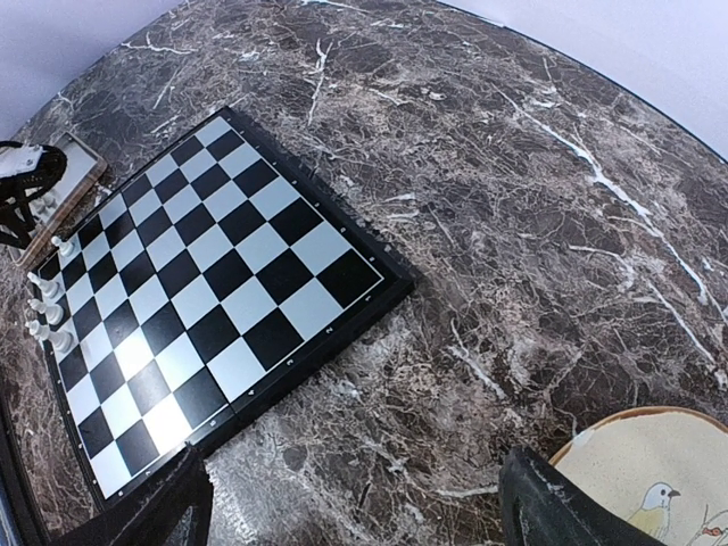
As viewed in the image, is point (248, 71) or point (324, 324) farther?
point (248, 71)

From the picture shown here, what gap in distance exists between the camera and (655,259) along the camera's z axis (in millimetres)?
236

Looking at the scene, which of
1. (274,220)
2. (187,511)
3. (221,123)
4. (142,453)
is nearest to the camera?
(187,511)

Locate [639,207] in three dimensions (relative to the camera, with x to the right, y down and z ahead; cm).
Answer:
(23.4, -5.4, 25.6)

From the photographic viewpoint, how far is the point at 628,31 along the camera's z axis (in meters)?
0.291

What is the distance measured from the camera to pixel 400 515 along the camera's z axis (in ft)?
0.649

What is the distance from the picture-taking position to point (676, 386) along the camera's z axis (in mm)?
194

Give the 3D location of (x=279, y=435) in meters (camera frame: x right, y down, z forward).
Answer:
(-0.047, 0.103, 0.232)

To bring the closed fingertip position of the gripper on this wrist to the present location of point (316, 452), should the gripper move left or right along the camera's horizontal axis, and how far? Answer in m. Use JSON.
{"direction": "left", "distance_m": 0.023}

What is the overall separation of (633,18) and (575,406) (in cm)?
39.2

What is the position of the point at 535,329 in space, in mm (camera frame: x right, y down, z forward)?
(118, 36, 234)

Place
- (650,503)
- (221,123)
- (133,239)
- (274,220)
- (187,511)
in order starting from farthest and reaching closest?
(221,123) → (133,239) → (274,220) → (650,503) → (187,511)

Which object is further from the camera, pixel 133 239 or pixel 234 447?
pixel 133 239

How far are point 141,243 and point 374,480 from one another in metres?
0.263

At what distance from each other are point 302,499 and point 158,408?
0.376 ft

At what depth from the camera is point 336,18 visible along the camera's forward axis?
45.2cm

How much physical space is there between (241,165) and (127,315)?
0.158 metres

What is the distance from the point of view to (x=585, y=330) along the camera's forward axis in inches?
8.90

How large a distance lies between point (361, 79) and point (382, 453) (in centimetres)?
35.0

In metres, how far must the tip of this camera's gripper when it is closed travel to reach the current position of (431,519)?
0.143

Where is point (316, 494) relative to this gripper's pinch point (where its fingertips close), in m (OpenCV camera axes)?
(-0.023, 0.082, 0.118)

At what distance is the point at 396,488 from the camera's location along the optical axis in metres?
0.206

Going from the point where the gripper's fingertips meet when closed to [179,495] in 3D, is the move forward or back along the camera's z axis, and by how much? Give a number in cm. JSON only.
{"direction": "back", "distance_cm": 1.7}

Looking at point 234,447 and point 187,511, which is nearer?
point 187,511

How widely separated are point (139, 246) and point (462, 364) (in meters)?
0.274

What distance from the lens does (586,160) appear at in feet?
0.932

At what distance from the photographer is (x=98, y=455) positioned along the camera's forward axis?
22.4cm
